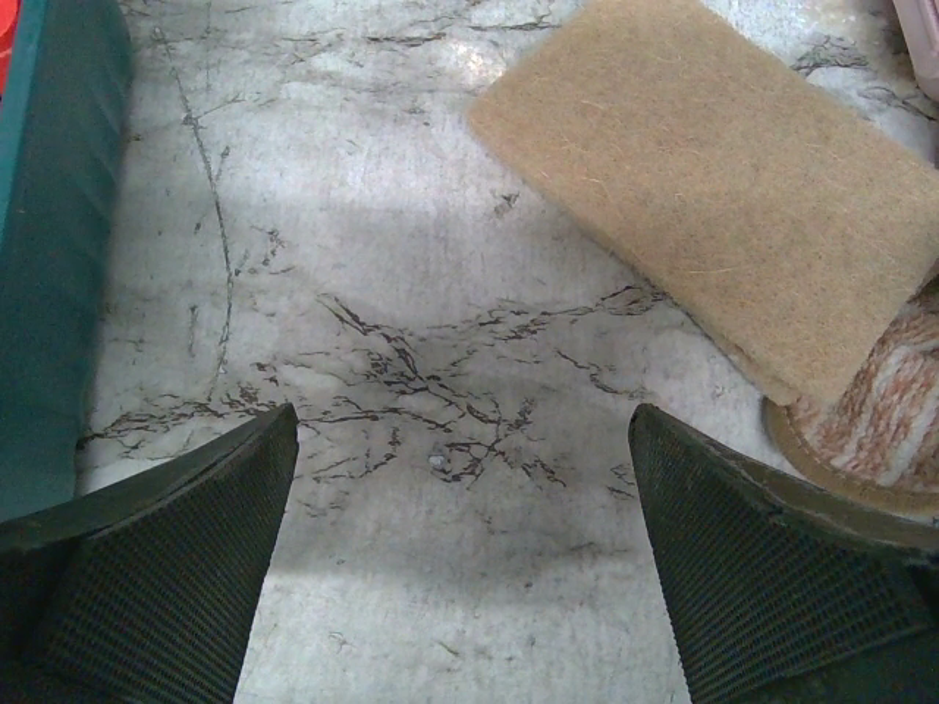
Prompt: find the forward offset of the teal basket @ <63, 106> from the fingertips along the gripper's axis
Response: 2.5 in.

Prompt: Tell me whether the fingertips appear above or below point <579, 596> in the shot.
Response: Above.

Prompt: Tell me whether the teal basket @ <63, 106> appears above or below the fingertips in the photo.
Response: Above.

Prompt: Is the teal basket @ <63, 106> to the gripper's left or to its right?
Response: Left.

